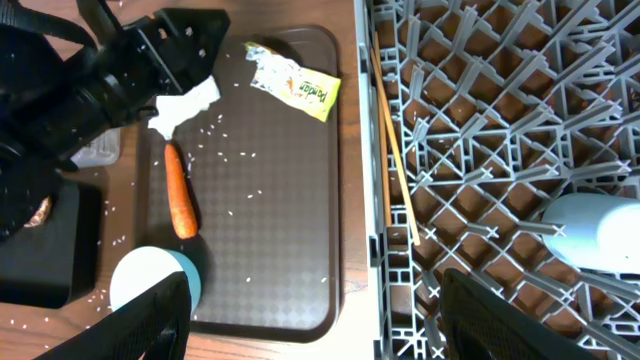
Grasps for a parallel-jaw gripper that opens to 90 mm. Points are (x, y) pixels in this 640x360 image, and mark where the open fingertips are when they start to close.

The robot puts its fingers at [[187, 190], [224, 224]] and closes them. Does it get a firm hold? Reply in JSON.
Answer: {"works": false, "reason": "finger_hits_object"}

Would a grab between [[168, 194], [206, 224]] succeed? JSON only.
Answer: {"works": true}

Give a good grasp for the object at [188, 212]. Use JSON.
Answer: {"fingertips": [[166, 198], [197, 186]]}

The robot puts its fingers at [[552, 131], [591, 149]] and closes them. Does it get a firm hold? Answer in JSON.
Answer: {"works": false, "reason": "misses"}

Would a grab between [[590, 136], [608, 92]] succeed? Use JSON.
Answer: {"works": true}

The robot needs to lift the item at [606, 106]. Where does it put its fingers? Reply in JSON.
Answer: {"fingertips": [[579, 100], [621, 116]]}

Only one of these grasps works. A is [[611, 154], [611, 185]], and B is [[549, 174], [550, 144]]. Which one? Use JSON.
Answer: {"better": "A", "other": "misses"}

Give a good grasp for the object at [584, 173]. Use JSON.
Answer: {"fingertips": [[607, 152], [611, 186]]}

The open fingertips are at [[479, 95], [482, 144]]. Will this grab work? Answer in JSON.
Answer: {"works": false, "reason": "slips"}

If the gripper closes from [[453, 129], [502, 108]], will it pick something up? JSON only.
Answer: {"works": true}

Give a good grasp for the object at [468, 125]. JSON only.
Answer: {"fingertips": [[471, 105], [488, 137]]}

